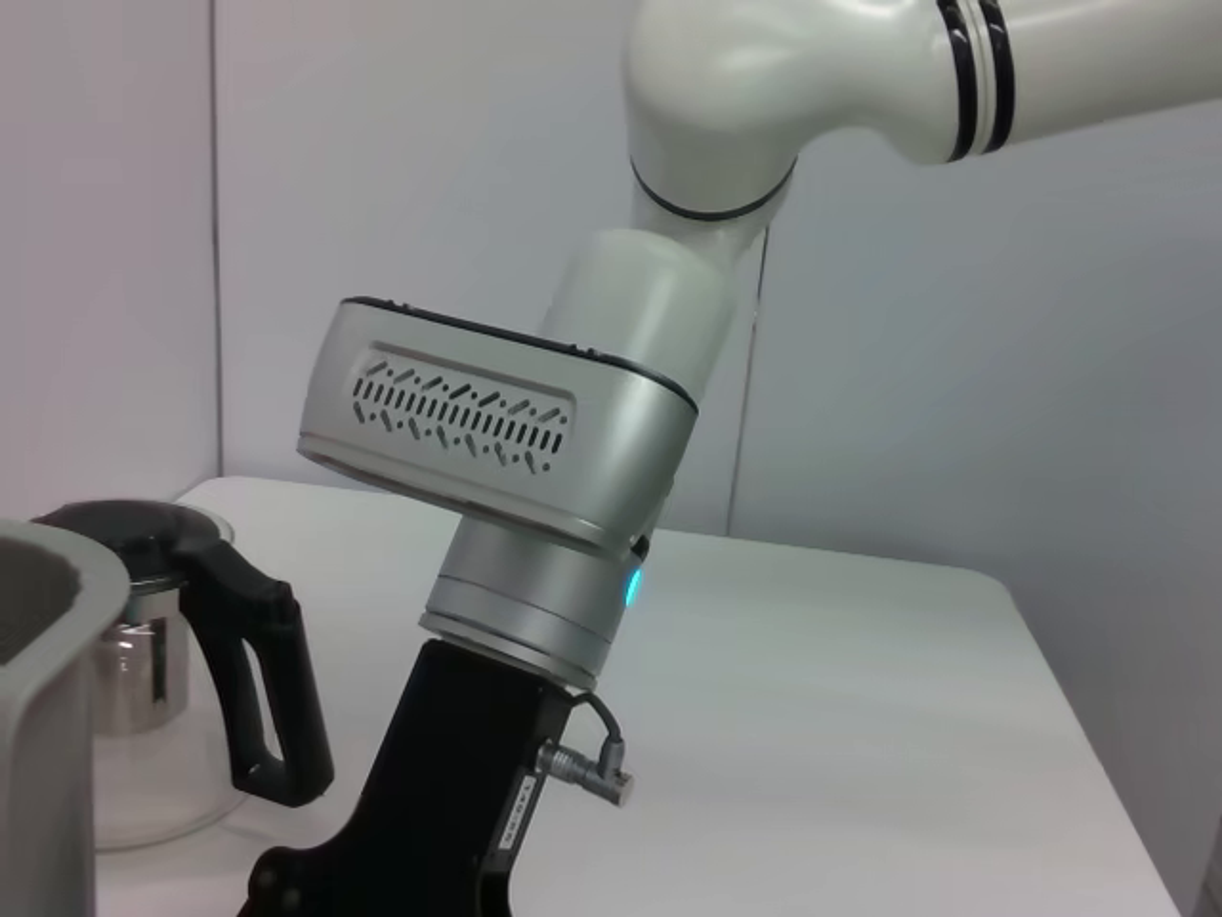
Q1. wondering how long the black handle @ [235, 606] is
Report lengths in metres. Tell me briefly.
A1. The maximum extent of the black handle @ [235, 606] is roughly 0.110 meters.

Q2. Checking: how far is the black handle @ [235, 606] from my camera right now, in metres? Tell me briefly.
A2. The black handle @ [235, 606] sits 0.443 meters from the camera.

